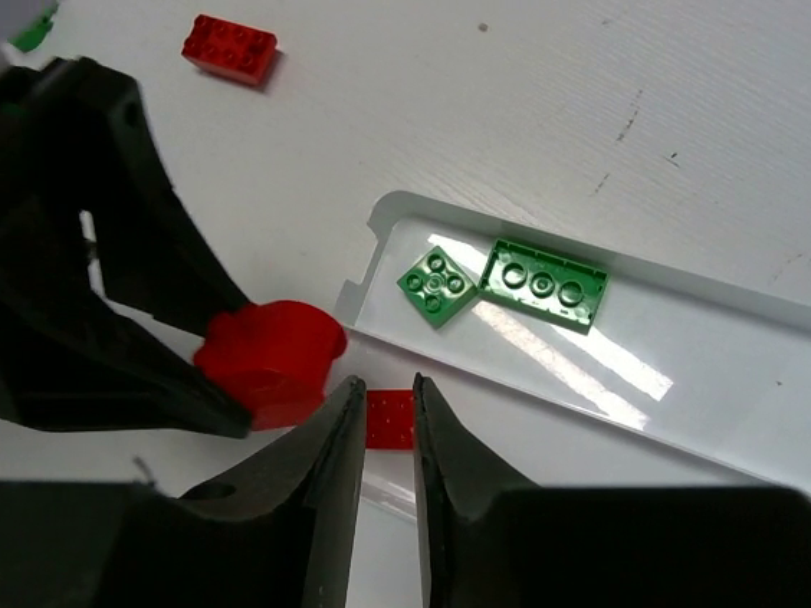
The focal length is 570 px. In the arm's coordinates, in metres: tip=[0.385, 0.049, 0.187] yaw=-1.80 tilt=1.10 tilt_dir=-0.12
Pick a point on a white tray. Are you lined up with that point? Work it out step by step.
White tray: at (744, 380)
Where the gripper would land if lowered vertically: (470, 418)
Error right in the picture ≈ 0.139 m
Error up in the picture ≈ 0.018 m
Picture right, in the arm's axes = (cos(yaw), sin(yaw)) = (cos(-1.80), sin(-1.80)) = (-0.227, -0.974)
Picture up, in the arm's axes = (-sin(yaw), cos(yaw)) = (0.974, -0.227)
Move = error right × picture right + error up × picture up = 0.139 × (-0.227, -0.974) + 0.018 × (0.974, -0.227) = (-0.014, -0.139) m
New position = tip + move = (0.385, 0.049) + (-0.014, -0.139) = (0.371, -0.090) m
Distance to move = √((-0.014)² + (-0.139)²) = 0.140 m
Lined up (within 0.02 m)? 0.140 ≥ 0.02, so no
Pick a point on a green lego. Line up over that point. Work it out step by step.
Green lego: at (558, 289)
Where the gripper would land if lowered vertically: (470, 418)
Error right in the picture ≈ 0.049 m
Error up in the picture ≈ 0.067 m
Picture right, in the arm's axes = (cos(yaw), sin(yaw)) = (cos(-1.80), sin(-1.80)) = (-0.227, -0.974)
Picture up, in the arm's axes = (-sin(yaw), cos(yaw)) = (0.974, -0.227)
Move = error right × picture right + error up × picture up = 0.049 × (-0.227, -0.974) + 0.067 × (0.974, -0.227) = (0.054, -0.063) m
New position = tip + move = (0.385, 0.049) + (0.054, -0.063) = (0.439, -0.014) m
Distance to move = √(0.054² + (-0.063)²) = 0.083 m
Lined up to begin with (within 0.02 m)? 0.083 ≥ 0.02, so no
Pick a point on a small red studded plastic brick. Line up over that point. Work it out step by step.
Small red studded plastic brick: at (235, 52)
Where the gripper would land if lowered vertically: (470, 418)
Error right in the picture ≈ -0.149 m
Error up in the picture ≈ 0.238 m
Picture right, in the arm's axes = (cos(yaw), sin(yaw)) = (cos(-1.80), sin(-1.80)) = (-0.227, -0.974)
Picture up, in the arm's axes = (-sin(yaw), cos(yaw)) = (0.974, -0.227)
Move = error right × picture right + error up × picture up = -0.149 × (-0.227, -0.974) + 0.238 × (0.974, -0.227) = (0.266, 0.091) m
New position = tip + move = (0.385, 0.049) + (0.266, 0.091) = (0.651, 0.140) m
Distance to move = √(0.266² + 0.091²) = 0.281 m
Lined up to begin with (within 0.02 m)? 0.281 ≥ 0.02, so no
